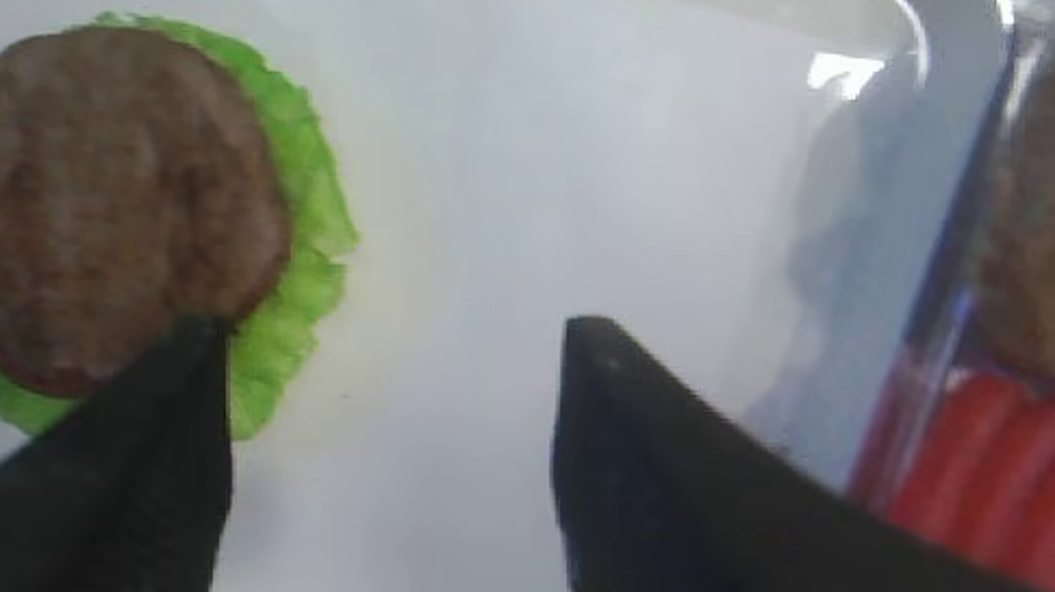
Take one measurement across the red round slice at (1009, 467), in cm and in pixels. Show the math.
Real span ≈ 1.4 cm
Edge pixels: (988, 453), (1036, 486)
Apparent span = sqrt((1036 - 988)^2 + (486 - 453)^2) = 58 px
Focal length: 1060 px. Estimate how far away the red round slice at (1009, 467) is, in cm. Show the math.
Distance from the camera = focal length * real span / apparent span = 1060 * 1.4 / 58 = 25.6 cm
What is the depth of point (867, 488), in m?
0.250
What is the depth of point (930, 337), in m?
0.249
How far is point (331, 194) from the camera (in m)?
0.268
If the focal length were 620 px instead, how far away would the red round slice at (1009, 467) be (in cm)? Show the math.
Distance from the camera = focal length * real span / apparent span = 620 * 1.4 / 58 = 15.0 cm
